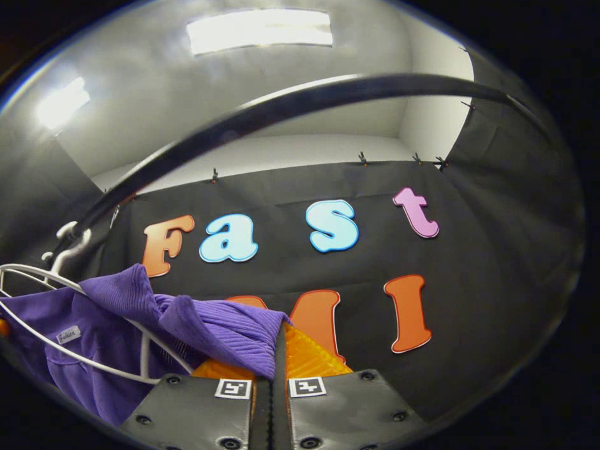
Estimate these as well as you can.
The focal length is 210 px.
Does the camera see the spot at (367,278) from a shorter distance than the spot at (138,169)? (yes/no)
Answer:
No
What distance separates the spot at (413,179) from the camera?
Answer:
Approx. 970 millimetres
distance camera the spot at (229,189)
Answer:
Approx. 955 millimetres
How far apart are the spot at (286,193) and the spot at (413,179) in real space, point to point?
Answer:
Approx. 700 millimetres
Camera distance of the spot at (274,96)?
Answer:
Approx. 92 millimetres
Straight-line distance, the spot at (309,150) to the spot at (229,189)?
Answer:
Approx. 1125 millimetres
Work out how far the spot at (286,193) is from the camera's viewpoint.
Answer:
Approx. 917 millimetres
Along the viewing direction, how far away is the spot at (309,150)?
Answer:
Approx. 1804 millimetres
